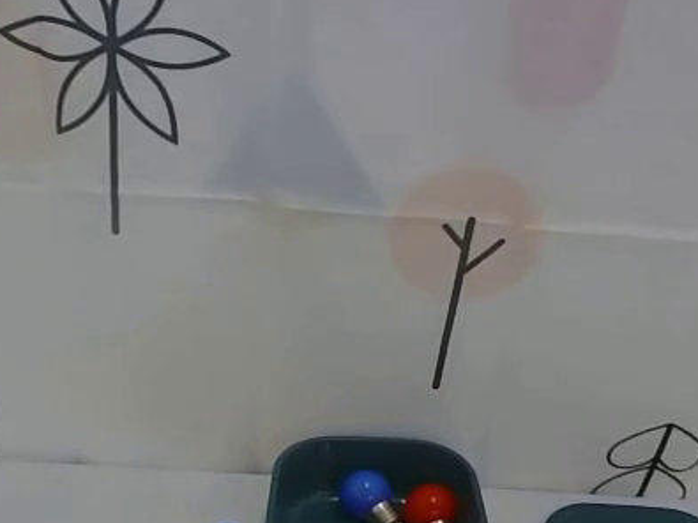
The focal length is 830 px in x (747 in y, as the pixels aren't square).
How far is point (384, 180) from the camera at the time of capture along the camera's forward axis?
59.8 centimetres

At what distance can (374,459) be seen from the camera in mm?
684

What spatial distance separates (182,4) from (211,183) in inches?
5.29

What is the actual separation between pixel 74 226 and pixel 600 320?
1.349 ft

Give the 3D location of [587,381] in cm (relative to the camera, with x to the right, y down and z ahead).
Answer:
(20.1, 11.2, 68.2)

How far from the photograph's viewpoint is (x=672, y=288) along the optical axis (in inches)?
24.94

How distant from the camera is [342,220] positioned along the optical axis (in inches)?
24.33

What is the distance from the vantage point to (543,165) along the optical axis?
0.588 metres

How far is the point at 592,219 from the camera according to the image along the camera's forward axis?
608mm

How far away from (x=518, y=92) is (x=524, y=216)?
0.337 ft

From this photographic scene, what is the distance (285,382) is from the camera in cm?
69.6

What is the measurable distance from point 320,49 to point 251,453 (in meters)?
0.394

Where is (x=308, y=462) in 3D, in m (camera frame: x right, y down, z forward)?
(-0.032, 0.179, 0.663)

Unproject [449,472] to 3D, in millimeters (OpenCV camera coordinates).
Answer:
(81, 190, 661)

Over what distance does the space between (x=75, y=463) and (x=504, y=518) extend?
1.246 feet

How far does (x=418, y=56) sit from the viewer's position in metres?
0.556

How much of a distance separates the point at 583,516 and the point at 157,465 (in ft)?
1.243

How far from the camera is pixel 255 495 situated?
2.444 feet
